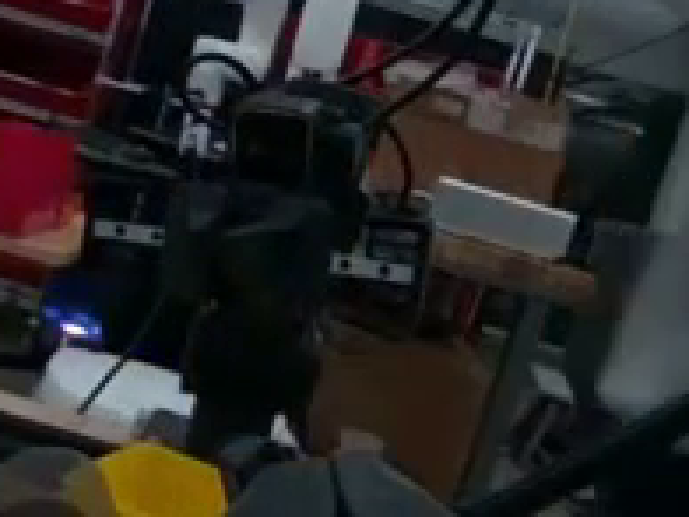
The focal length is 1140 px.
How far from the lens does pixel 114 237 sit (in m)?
0.620

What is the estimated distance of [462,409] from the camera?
3.289 m

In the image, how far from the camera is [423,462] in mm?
3274

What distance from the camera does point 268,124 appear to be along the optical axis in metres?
0.611

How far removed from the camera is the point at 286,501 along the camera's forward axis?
91 mm

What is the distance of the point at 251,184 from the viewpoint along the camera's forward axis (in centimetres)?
60.2

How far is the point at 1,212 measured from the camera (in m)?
1.917

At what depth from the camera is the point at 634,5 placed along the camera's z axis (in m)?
4.848
